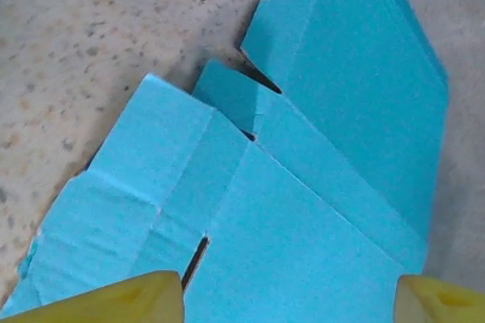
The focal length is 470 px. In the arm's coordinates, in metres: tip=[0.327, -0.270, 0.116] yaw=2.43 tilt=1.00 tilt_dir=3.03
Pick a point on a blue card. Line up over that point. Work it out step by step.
Blue card: at (318, 201)
Spot straight below the gripper: (53, 232)
Gap right in the picture ≈ 0.127 m
Gap up in the picture ≈ 0.000 m
Picture right, in the arm's axes = (cos(yaw), sin(yaw)) = (cos(2.43), sin(2.43)) = (-0.757, 0.653)
Picture up, in the arm's axes = (-sin(yaw), cos(yaw)) = (-0.653, -0.757)
Move = gap right × picture right + gap up × picture up = 0.127 × (-0.757, 0.653) + 0.000 × (-0.653, -0.757) = (-0.096, 0.083) m
Target = tip + move = (0.327, -0.270) + (-0.096, 0.083) = (0.231, -0.187) m
Distance to move = √((-0.096)² + 0.083²) = 0.127 m
Lined up to begin with (within 0.02 m)? 0.127 ≥ 0.02, so no
